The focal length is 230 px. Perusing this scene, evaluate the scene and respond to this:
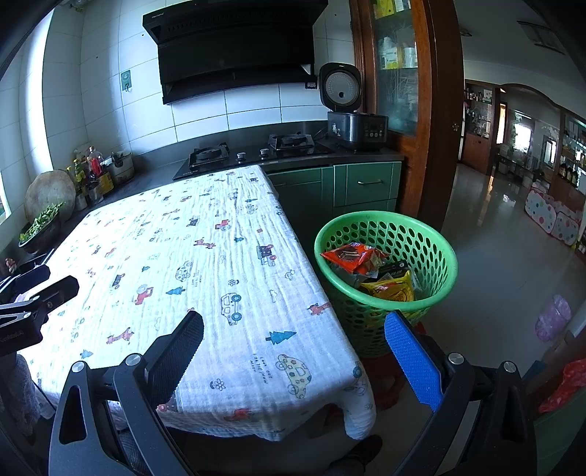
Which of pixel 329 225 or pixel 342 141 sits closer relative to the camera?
pixel 329 225

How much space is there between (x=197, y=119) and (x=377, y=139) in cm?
101.3

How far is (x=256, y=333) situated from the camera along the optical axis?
239mm

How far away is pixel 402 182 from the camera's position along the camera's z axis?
1.09 metres

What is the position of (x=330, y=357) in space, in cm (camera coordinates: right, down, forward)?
(4.0, 11.0, 20.9)

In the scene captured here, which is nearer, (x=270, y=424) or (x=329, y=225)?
(x=270, y=424)

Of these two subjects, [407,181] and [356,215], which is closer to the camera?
[356,215]

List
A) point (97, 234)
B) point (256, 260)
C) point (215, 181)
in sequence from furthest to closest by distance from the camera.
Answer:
point (215, 181)
point (97, 234)
point (256, 260)

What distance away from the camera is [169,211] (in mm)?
534

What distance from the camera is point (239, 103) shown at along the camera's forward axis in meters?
1.11

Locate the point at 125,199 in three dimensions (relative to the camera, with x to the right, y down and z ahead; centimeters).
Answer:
(-66.4, -19.9, 70.3)

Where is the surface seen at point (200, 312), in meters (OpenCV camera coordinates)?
(-0.117, 0.081, 0.266)

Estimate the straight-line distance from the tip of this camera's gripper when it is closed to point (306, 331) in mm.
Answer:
121

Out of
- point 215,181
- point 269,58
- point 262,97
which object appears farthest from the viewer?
point 262,97

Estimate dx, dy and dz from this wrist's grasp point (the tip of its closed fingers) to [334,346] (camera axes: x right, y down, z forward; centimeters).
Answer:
(4.4, 6.6, 8.8)

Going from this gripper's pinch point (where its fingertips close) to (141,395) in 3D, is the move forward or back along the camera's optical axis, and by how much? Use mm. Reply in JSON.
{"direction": "back", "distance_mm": 84}

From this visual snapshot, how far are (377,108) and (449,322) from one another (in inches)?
53.08

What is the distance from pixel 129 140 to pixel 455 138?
1.87 metres

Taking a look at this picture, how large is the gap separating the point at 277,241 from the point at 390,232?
10.63 inches

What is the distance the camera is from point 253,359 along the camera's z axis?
0.21m

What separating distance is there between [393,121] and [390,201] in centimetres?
50.0

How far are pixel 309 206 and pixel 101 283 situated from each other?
87.7cm

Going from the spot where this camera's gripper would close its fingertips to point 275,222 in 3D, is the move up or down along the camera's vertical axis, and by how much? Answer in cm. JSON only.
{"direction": "up", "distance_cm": 9.0}

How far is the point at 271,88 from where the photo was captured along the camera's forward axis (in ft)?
3.60

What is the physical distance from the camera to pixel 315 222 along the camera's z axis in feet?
3.56

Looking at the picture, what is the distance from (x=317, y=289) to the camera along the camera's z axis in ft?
0.95

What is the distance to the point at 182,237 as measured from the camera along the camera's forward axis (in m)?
0.42
